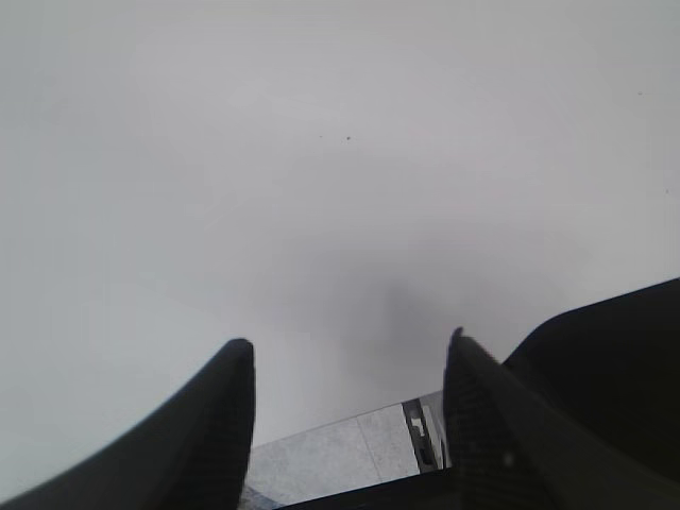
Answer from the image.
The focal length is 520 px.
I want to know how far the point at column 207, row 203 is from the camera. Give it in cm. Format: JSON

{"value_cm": 29.2}

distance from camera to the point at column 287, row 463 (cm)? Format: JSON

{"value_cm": 95.1}

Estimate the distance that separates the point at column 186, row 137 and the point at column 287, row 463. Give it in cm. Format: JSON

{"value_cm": 81.1}

